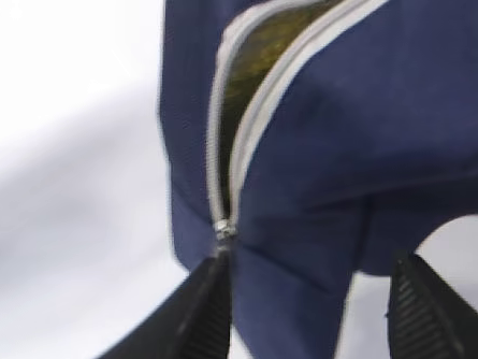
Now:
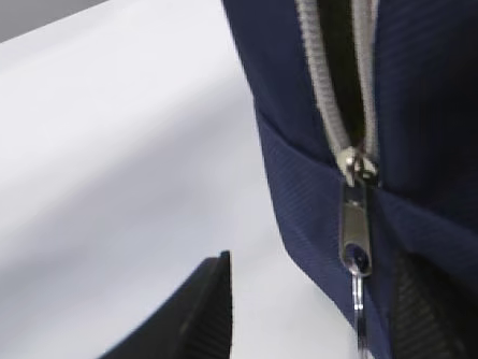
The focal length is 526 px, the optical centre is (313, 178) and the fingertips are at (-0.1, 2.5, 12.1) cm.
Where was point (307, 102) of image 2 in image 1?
[204, 190]
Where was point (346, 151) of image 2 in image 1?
[222, 220]
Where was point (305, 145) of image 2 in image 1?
[199, 211]
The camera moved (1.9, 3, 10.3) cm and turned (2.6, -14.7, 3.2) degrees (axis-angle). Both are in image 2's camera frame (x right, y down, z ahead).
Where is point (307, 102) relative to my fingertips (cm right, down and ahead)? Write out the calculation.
Same point in image 1: (204, 190)
Lens distortion: small
With the camera's turn undone = (204, 190) rotated by (-2.6, 14.7, -3.2) degrees = (342, 216)
Parallax in y = 216 - 102 = 114 px
Pixels from centre = 216 - 178 = 38 px
Depth = (focal length * move down - pixels from centre * move ahead) / parallax = (526 * 3 - 38 * 10.3) / 114 = (1578 - 391.4) / 114 = 1186.6 / 114 = 10.4 cm
Right of the camera = (x - centre x) * depth / focal length = (307 - 313) * 10.4 / 526 = -0.1 cm
Down from the camera = (y - centre y) * depth / focal length = (102 - 178) * 10.4 / 526 = -1.5 cm
From the fingertips = (right, down, depth) - fingertips = (-0.1, -1.5, 10.4) - (-0.1, 2.5, 12.1) = (0.0, -4.0, -1.7) cm
Between the fingers? no
